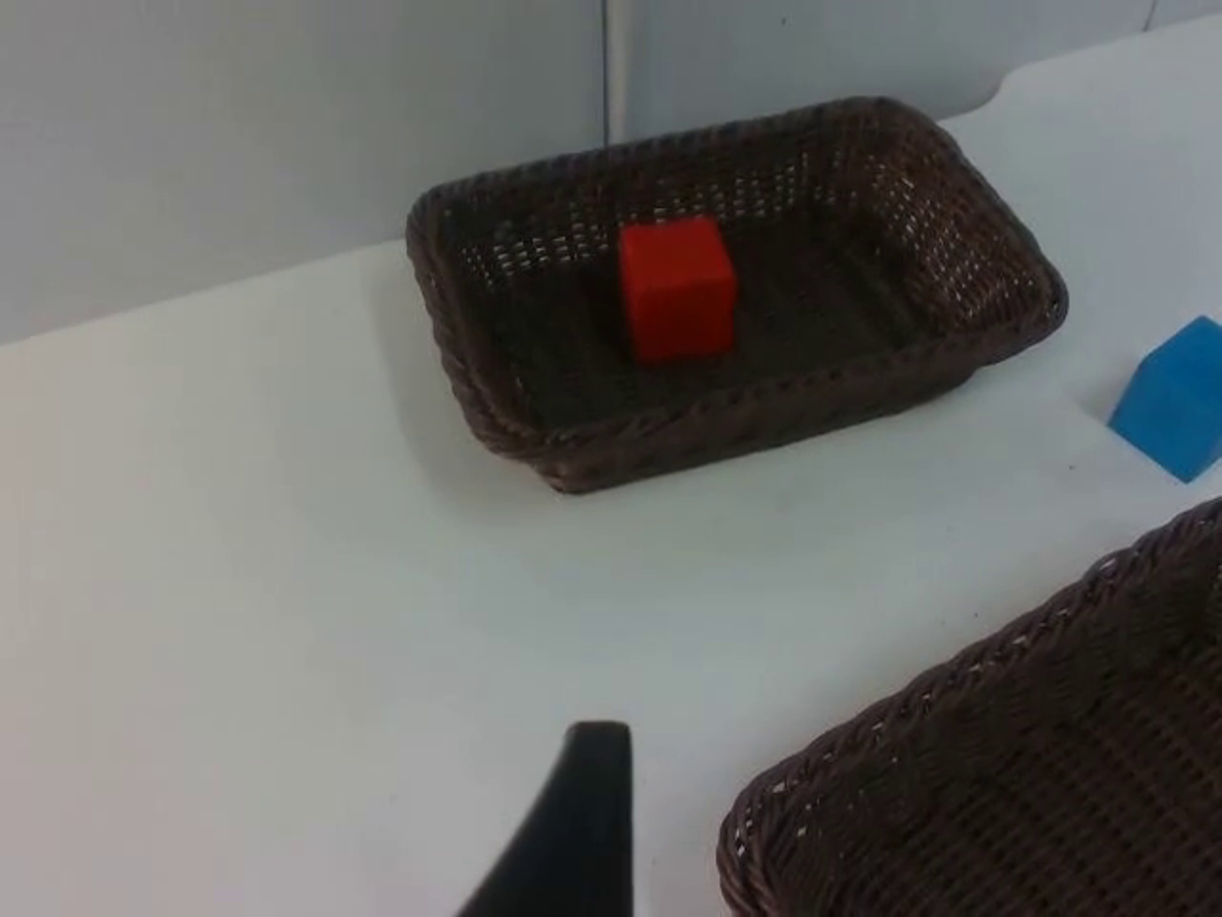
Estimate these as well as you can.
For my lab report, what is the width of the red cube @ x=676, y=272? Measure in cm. 5.4
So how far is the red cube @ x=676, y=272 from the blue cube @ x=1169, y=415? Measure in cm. 24.5
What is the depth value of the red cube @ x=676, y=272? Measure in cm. 56.8
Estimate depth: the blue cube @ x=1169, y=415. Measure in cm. 56.4
